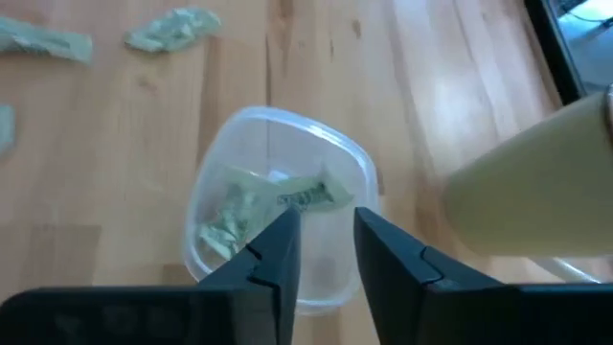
how far sideways is the green-and-white paper sweetener packet at (x=175, y=30) from the tool tip
(Unit: millimetres)

left 97 mm

How far in front of the tool tip does the green-and-white paper sweetener packet at (x=175, y=30) sit along the gripper's pointing direction, ignoring sideways offset (millimetres)?

129 mm

